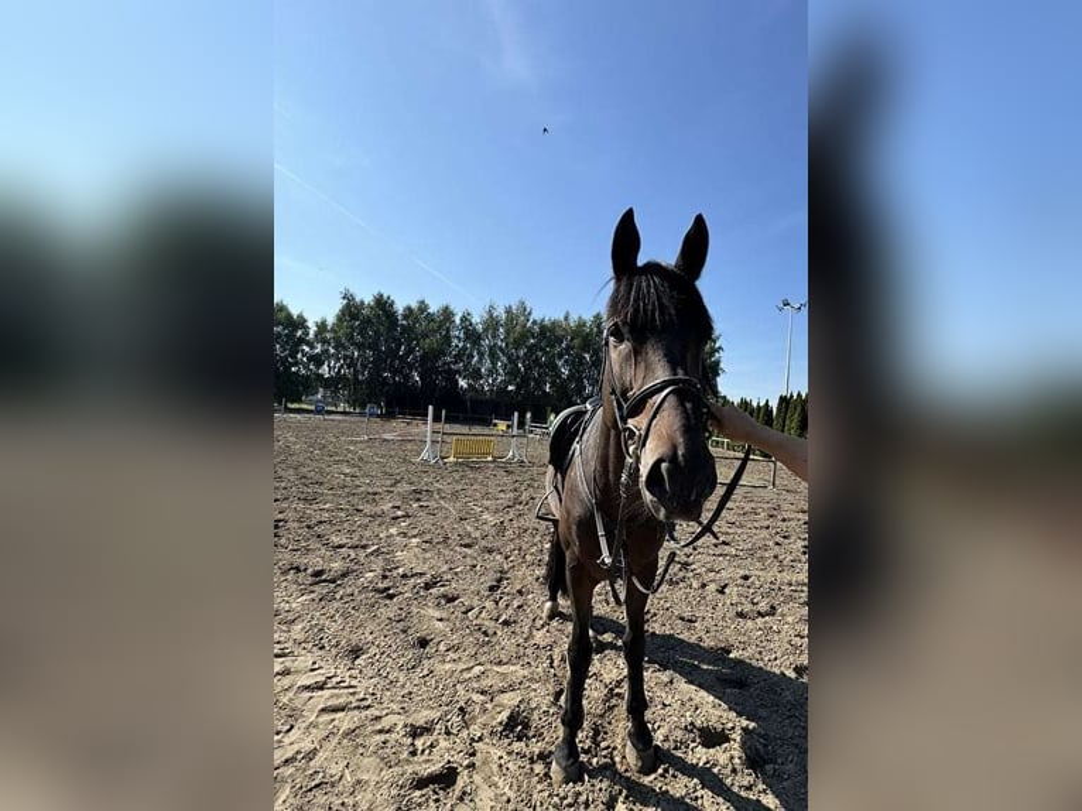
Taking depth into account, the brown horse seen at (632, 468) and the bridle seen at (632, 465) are 3 centimetres apart.
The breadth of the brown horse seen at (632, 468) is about 52 centimetres.
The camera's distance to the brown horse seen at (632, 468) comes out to 152 centimetres.
